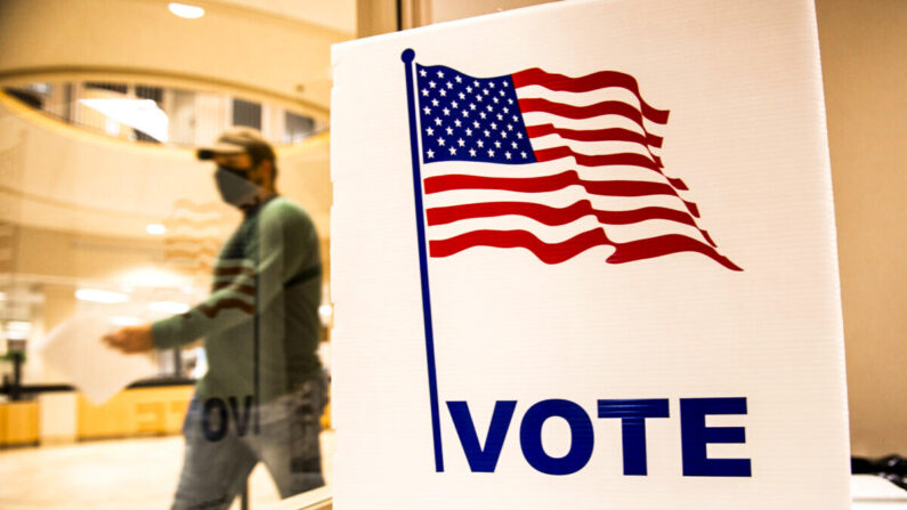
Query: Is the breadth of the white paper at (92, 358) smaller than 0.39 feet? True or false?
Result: false
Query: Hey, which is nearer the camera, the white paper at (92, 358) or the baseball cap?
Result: the white paper
